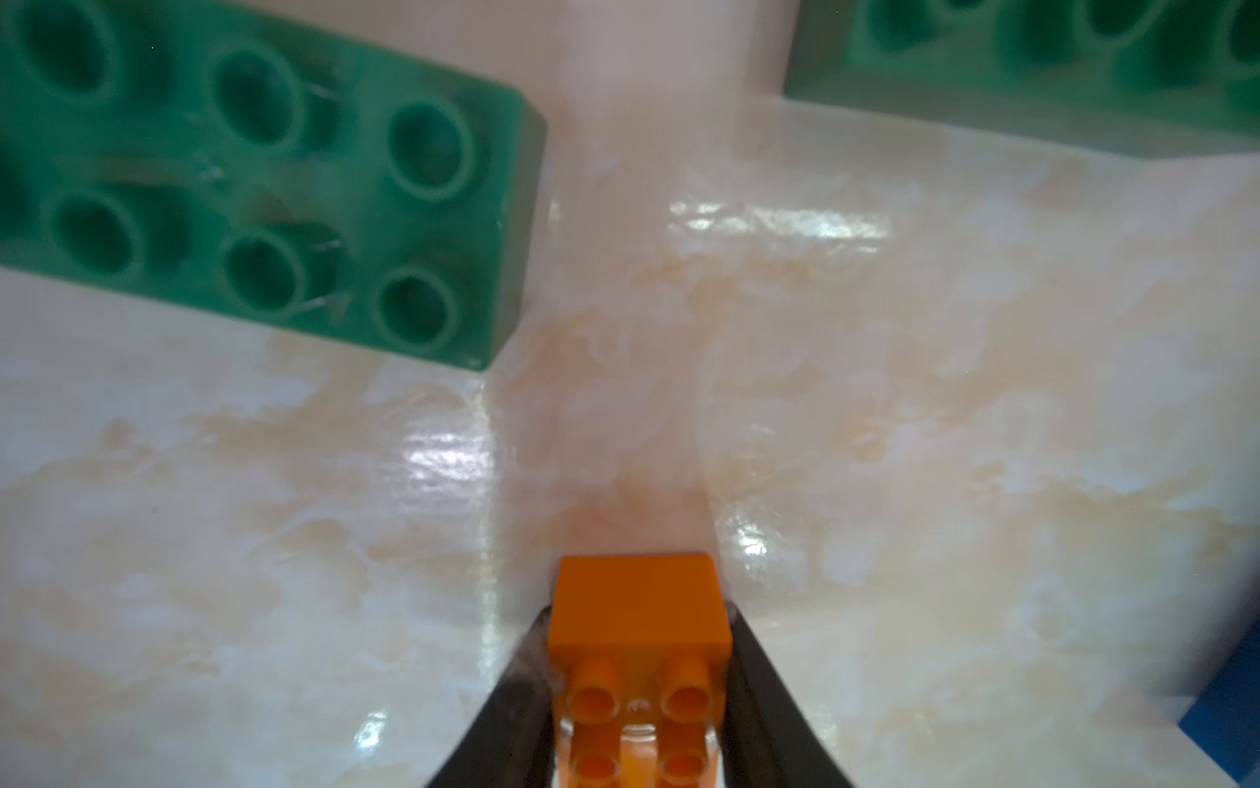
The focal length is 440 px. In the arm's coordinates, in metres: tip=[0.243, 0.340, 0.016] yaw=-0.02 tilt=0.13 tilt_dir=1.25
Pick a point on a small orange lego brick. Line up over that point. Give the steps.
Small orange lego brick: pixel (641, 599)
Spot straight below the gripper: (633, 636)
Gap right in the image ~ 0.002 m
Gap up in the image ~ 0.016 m
Image right, in the arm's axes = (cos(yaw), sin(yaw)) = (cos(-0.02), sin(-0.02)) = (1.000, -0.020)
Image up, in the arm's axes = (-sin(yaw), cos(yaw)) = (0.020, 1.000)
Move = gap right * image right + gap up * image up = 0.002 * (1.000, -0.020) + 0.016 * (0.020, 1.000) = (0.002, 0.016) m
New position = tip + move = (0.243, 0.340) + (0.002, 0.016) = (0.245, 0.356) m
Distance to move = sqrt(0.002**2 + 0.016**2) = 0.016 m
Lined up to begin with (within 0.02 m)? 0.016 < 0.02, so yes
